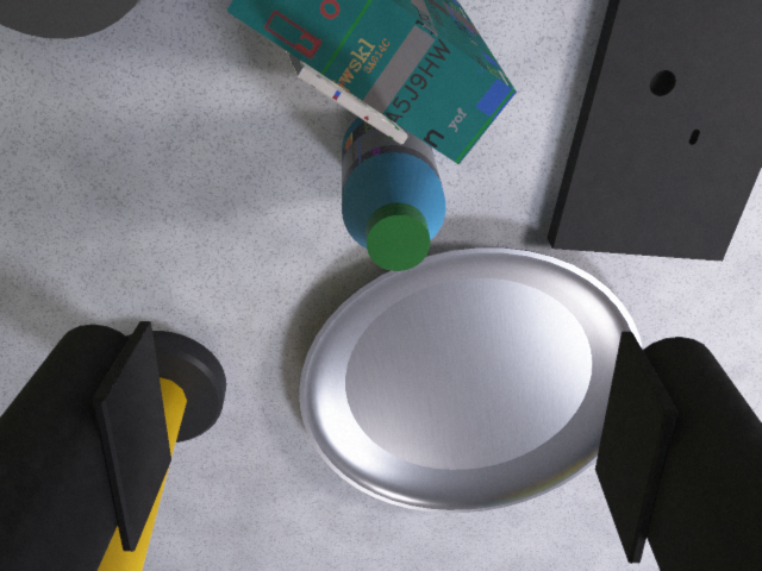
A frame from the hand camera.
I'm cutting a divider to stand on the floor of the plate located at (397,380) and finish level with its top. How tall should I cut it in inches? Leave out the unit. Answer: 0.6
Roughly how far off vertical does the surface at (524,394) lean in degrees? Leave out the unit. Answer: 90
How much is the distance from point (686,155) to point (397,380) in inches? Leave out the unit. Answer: 9.6
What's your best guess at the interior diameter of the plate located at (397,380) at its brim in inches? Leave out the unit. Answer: 9.4
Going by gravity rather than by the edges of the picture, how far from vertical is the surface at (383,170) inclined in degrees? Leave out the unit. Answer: 31
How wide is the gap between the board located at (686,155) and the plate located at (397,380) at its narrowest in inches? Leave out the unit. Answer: 0.2
